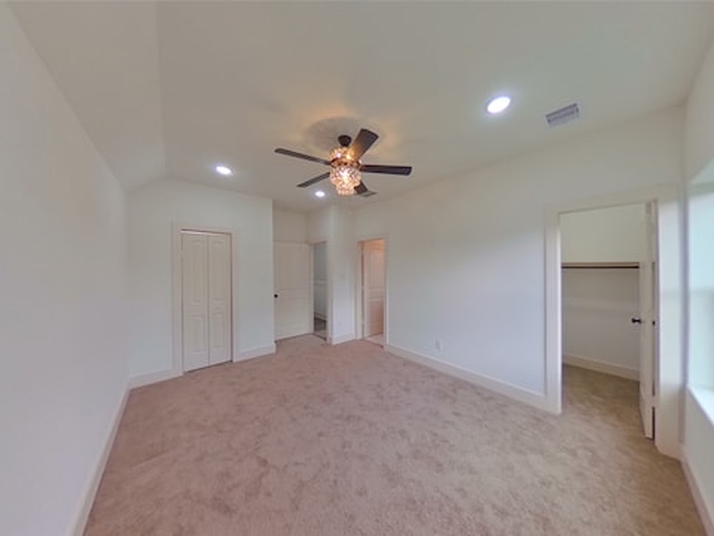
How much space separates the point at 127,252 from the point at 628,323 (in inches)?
247

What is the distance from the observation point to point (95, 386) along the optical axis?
2137mm

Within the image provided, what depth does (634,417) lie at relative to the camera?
100 inches

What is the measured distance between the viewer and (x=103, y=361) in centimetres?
238

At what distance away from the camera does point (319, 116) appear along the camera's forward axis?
2.22 metres

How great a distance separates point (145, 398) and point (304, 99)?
3495mm

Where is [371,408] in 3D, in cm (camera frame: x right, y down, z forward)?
(16, 139, 289)

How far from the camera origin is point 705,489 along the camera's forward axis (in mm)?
1583

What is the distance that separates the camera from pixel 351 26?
4.72ft

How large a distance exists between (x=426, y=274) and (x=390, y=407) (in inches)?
73.3

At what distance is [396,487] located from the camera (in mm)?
1863

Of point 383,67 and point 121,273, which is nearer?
point 383,67

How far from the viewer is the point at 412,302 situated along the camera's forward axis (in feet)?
14.2

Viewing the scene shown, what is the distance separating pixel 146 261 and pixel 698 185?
531cm

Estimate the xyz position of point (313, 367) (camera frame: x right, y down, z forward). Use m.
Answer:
(-0.60, 1.39, 4.14)

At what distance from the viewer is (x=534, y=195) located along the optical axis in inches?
112

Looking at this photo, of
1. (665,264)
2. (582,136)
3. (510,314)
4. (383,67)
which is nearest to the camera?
(383,67)

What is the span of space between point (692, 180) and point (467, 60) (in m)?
1.74

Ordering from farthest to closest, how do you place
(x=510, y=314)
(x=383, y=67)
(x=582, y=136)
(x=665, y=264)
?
(x=510, y=314), (x=582, y=136), (x=665, y=264), (x=383, y=67)

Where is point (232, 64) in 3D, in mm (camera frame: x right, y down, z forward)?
(-705, -1169, 1707)

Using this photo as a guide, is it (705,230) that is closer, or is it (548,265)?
(705,230)

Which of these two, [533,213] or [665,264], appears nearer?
[665,264]

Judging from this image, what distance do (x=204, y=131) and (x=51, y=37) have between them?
1.29 m
